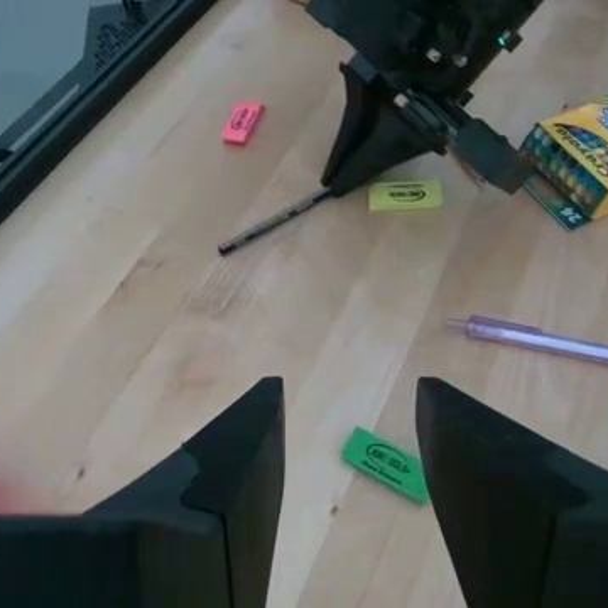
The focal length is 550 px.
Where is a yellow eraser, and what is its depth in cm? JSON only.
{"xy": [404, 196], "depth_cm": 37.9}
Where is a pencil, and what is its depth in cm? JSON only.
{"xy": [284, 218], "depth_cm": 37.7}
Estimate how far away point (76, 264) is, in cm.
36.8
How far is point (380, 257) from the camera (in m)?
0.356
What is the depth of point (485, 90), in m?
0.434
